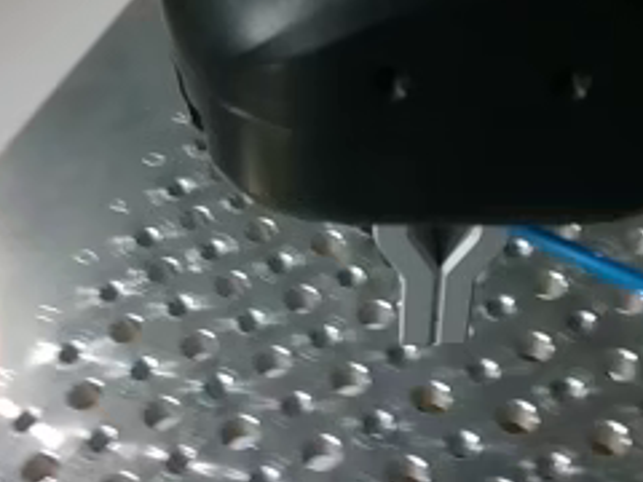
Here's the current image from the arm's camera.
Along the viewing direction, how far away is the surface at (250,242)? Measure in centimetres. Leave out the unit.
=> 22.6
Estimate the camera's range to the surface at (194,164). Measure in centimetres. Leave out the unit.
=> 25.0
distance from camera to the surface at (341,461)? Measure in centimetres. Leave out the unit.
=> 17.9
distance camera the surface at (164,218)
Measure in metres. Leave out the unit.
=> 0.236
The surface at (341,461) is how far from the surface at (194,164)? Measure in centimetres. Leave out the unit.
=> 11.0
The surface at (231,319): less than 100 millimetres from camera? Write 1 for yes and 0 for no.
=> 0
